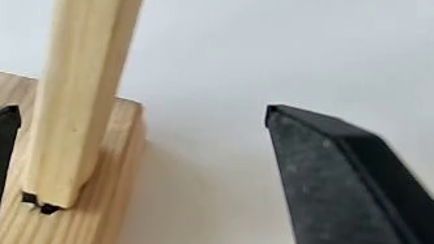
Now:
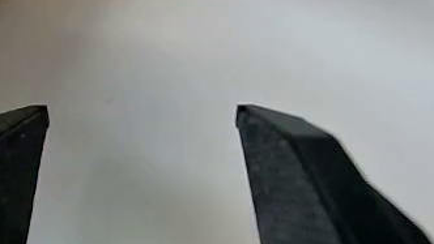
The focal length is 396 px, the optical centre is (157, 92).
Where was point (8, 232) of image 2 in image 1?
on the gripper
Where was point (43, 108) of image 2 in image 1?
on the gripper
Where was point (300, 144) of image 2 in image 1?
on the gripper
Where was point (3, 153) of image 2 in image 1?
on the gripper
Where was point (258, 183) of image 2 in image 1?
on the gripper
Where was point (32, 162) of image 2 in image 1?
on the gripper
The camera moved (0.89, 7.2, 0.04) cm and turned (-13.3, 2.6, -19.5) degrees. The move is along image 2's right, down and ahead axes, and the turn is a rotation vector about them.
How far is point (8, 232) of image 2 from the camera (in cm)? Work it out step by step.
In image 1: it moves with the camera, so can't triangulate
Estimated depth ≈ 7.7 cm
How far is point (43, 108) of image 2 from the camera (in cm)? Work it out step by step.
In image 1: it moves with the camera, so can't triangulate
Estimated depth ≈ 9.9 cm
